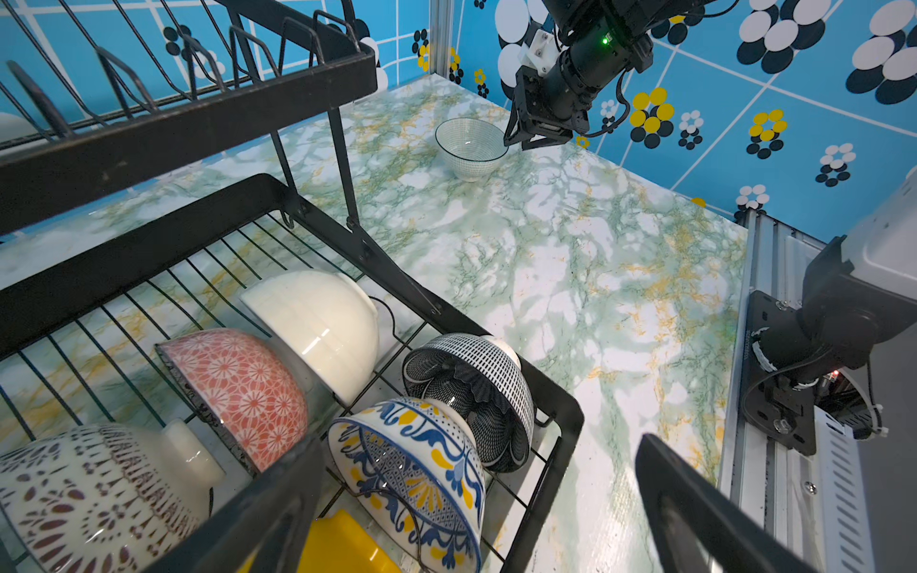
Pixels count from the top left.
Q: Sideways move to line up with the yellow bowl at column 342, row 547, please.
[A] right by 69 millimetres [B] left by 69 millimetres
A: B
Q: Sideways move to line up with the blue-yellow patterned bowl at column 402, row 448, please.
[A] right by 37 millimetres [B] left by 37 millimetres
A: B
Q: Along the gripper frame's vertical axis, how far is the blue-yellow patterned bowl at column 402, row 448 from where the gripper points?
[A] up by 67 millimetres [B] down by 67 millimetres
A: B
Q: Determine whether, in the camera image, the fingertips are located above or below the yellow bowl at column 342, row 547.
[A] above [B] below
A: A
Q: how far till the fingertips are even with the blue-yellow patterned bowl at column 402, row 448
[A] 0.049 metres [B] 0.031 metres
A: A
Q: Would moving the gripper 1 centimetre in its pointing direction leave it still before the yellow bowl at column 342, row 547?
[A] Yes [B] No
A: A
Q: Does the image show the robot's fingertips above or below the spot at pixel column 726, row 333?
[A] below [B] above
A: A
